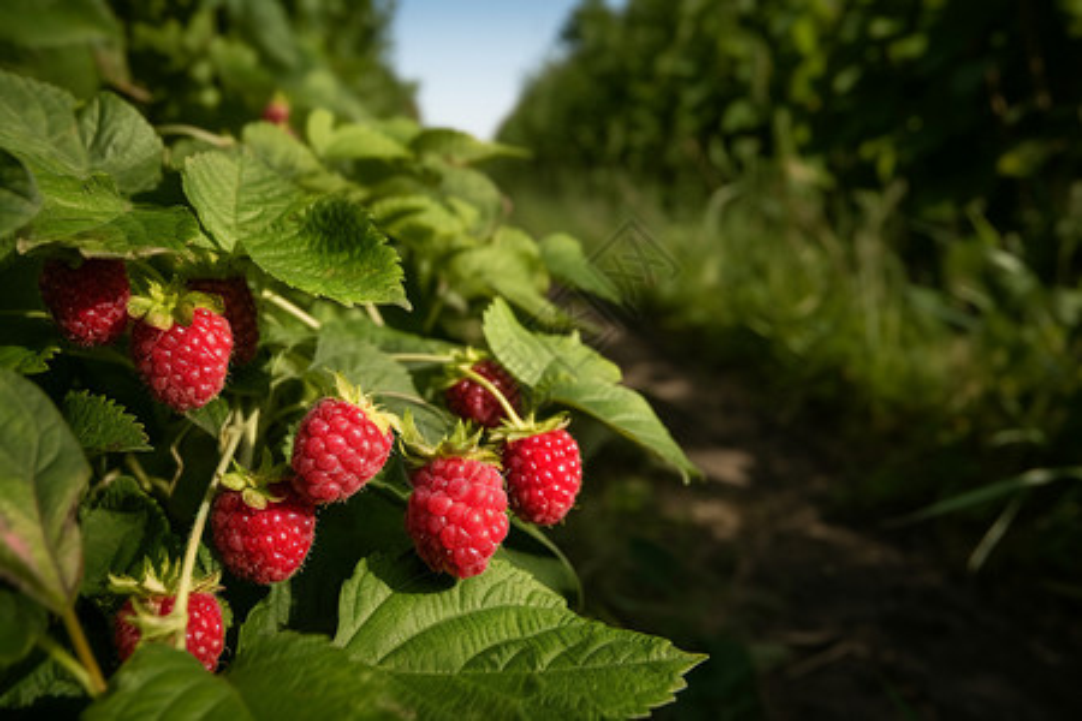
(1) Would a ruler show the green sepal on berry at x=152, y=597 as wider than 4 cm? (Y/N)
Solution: N.
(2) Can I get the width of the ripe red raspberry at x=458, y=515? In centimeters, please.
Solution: 1.8 cm.
